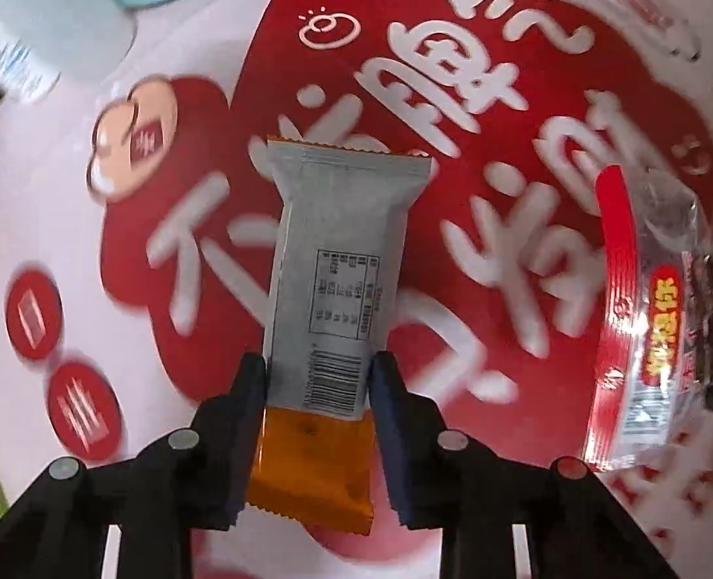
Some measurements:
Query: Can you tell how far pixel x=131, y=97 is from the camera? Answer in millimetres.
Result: It's roughly 183 mm from the lens.
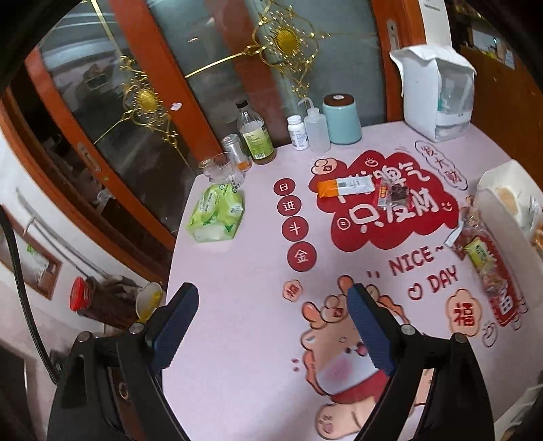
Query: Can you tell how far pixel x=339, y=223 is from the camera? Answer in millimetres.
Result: It's roughly 398 mm from the lens.
